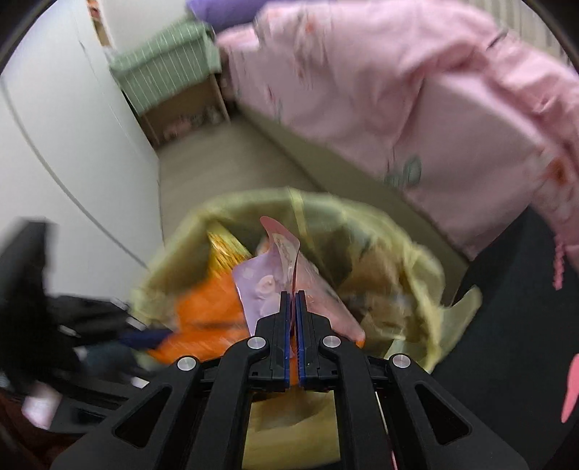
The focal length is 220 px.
How far is the spot at pixel column 414, row 177 from me, looking through this camera in centimetres? Reply in plain English.
Close to 34.9 cm.
How far is the spot at pixel column 411, row 69 from me, looking through this camera in centimetres? Reply in plain English.
Close to 20.2 cm.
How far is the spot at pixel column 400, row 349 from me, looking through this camera in centimetres? Reply in plain English.
Close to 11.7 cm.
How far is the spot at pixel column 448, row 91 from me, looking through this camera in centimetres? Reply in plain English.
Close to 19.1 cm.
How far is the spot at pixel column 435, row 241 from me, looking through this camera in centimetres? Reply in plain English.
Close to 37.4 cm.
How far is the spot at pixel column 374, row 230 from me, looking through this camera in centimetres? Reply in plain English.
Close to 16.7 cm.
Let me check the distance from the spot at pixel column 233, row 429 to the spot at pixel column 400, row 349. In centimetres, please. Reply in plain English.
Best guess: 11.5 cm.
